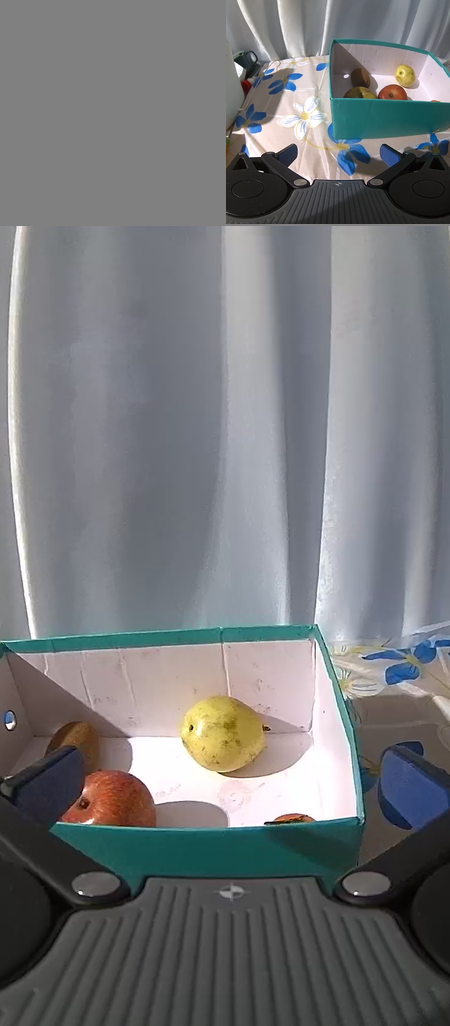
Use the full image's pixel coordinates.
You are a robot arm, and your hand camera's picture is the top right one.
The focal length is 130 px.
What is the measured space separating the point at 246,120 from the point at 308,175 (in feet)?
0.685

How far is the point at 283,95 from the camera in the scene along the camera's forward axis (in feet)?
1.020

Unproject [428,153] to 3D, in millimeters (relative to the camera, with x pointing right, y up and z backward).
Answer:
(190, -87, -211)

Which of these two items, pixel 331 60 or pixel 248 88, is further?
pixel 248 88

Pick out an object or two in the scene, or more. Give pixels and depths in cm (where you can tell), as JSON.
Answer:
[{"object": "dark mug", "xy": [248, 59], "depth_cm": 37.7}, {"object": "flowered tablecloth", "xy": [289, 106], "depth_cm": 28.8}, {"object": "yellow apple", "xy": [405, 75], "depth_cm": 29.6}, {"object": "small orange", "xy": [435, 100]}, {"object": "green-brown pear", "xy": [360, 93], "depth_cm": 23.2}, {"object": "kiwi", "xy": [360, 78], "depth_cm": 29.3}]

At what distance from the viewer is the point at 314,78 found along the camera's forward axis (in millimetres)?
351

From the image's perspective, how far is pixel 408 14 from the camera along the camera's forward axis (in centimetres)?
31.9

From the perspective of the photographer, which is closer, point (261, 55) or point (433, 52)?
point (261, 55)

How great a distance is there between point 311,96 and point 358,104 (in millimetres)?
171

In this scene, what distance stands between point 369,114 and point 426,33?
20.00 inches

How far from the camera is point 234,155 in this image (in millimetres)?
205

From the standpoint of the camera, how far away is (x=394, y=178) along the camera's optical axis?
0.202 feet

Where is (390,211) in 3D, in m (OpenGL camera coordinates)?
(0.021, -0.040, -0.038)

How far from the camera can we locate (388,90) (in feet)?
0.809

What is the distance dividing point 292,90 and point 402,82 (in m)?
0.295

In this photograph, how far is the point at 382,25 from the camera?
14.55 inches

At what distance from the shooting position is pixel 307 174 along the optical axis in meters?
0.197

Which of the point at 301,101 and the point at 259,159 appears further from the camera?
the point at 301,101
